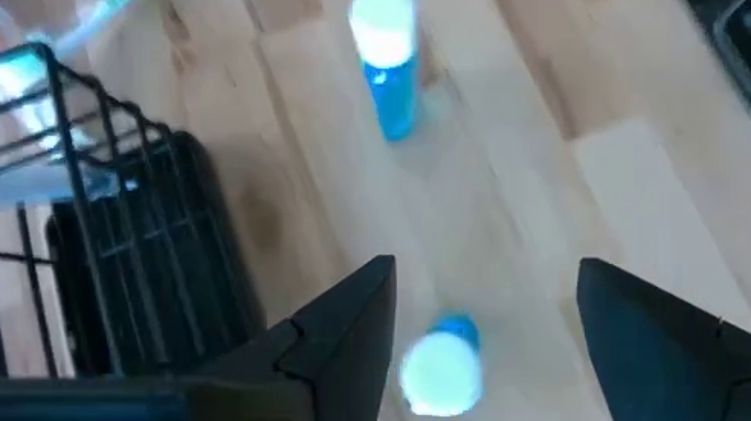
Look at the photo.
[request] How far is the small blue bottle at (382, 8) from my fingertips? Roughly is fine.
[reply] 11cm.
